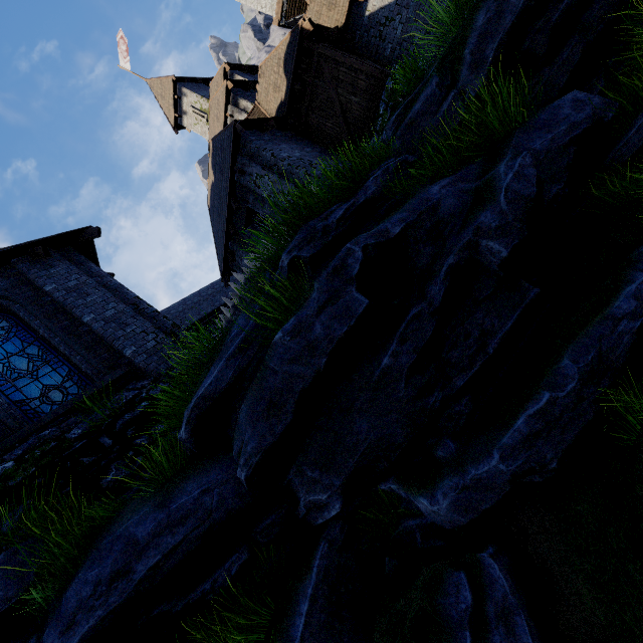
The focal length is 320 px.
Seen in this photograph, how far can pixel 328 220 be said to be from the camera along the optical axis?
4.54m

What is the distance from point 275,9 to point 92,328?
4292 cm

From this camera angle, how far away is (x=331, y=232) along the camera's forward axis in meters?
4.48

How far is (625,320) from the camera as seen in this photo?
3.24 metres

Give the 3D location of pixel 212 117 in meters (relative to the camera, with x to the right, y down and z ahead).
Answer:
(-6.93, -13.00, 20.44)

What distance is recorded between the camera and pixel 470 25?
4.67 m

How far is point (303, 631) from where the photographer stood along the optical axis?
3268 millimetres

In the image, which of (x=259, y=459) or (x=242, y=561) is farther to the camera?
(x=242, y=561)

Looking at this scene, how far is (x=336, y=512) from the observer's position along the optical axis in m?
3.62

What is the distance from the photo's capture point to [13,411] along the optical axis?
6324mm

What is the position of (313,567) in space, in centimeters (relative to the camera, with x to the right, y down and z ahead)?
(-9, 290, 379)

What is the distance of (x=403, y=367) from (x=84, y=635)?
4430 mm

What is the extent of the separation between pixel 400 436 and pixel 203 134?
104ft

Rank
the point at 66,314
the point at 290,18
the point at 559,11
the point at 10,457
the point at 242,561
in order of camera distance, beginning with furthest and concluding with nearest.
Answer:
the point at 290,18
the point at 66,314
the point at 10,457
the point at 559,11
the point at 242,561

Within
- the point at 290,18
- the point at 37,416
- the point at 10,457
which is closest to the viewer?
the point at 10,457

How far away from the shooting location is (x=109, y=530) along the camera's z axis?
13.2ft

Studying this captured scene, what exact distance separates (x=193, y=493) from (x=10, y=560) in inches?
93.1

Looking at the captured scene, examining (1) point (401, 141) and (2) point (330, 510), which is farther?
(1) point (401, 141)

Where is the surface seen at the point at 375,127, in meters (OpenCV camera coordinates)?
(1.95, -7.05, 11.66)

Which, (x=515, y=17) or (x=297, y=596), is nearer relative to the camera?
(x=297, y=596)

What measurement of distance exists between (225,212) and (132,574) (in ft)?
42.0

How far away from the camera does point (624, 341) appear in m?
3.20

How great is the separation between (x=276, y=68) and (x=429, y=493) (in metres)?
16.2
